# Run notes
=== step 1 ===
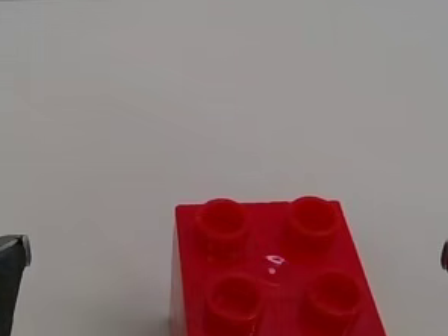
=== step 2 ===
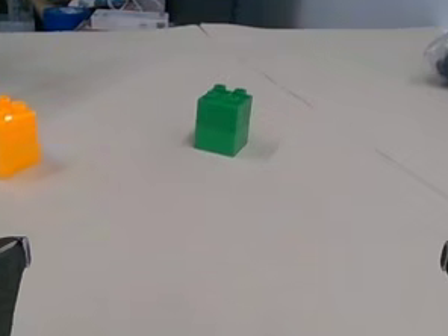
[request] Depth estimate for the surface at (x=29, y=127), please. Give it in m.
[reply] 0.36
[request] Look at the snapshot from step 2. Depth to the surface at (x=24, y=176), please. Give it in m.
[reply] 0.37
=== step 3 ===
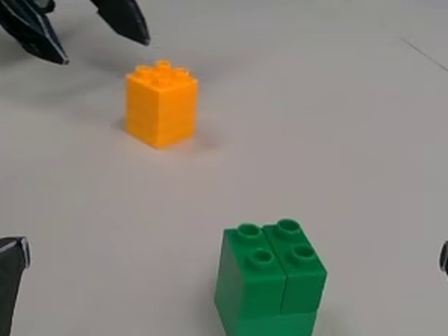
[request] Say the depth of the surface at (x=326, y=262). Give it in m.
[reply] 0.28
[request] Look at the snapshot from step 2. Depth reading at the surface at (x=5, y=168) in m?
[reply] 0.36
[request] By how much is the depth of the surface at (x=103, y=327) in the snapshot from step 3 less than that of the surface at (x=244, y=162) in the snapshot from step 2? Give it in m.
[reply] 0.19
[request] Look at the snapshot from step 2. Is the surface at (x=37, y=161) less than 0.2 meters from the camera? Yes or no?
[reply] no
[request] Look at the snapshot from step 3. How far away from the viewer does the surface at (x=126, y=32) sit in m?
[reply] 0.43
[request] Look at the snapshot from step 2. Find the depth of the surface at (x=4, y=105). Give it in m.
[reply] 0.36
